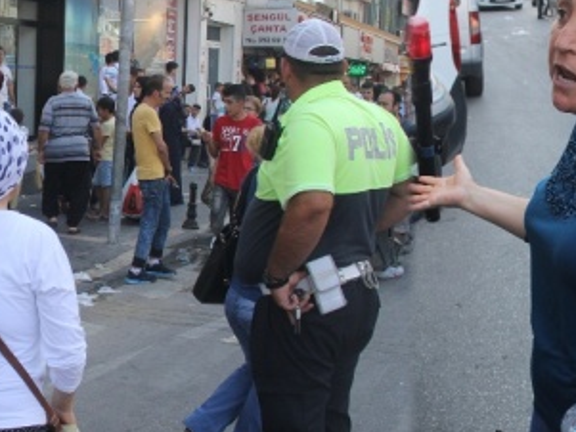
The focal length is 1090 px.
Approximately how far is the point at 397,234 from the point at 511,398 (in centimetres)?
357

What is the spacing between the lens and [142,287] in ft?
32.7

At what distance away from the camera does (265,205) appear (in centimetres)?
399

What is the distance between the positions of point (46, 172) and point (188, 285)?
2.82 meters

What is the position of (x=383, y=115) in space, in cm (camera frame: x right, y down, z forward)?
(35, -37, 411)

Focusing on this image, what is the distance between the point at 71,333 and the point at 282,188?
3.76 feet

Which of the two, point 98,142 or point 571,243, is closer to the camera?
point 571,243

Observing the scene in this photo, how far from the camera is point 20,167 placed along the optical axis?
292 cm

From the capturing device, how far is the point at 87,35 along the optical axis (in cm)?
1946

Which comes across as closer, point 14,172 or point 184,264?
point 14,172

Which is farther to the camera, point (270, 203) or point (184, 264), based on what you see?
point (184, 264)

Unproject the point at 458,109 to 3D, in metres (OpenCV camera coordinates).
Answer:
(2.09, -1.31, 13.67)

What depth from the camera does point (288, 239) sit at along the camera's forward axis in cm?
379

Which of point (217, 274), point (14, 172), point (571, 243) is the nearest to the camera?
point (571, 243)

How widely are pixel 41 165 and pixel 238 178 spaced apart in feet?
12.7

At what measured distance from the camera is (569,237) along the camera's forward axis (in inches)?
93.3

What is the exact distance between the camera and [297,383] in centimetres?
386

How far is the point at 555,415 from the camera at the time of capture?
100 inches

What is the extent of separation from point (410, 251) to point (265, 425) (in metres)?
7.14

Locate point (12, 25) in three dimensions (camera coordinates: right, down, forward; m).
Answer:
(-4.63, -3.21, 18.08)

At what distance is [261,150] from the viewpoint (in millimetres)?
4047

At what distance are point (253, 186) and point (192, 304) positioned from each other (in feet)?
16.2

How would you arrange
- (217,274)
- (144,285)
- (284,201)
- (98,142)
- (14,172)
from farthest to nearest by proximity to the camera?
(98,142) > (144,285) > (217,274) > (284,201) > (14,172)
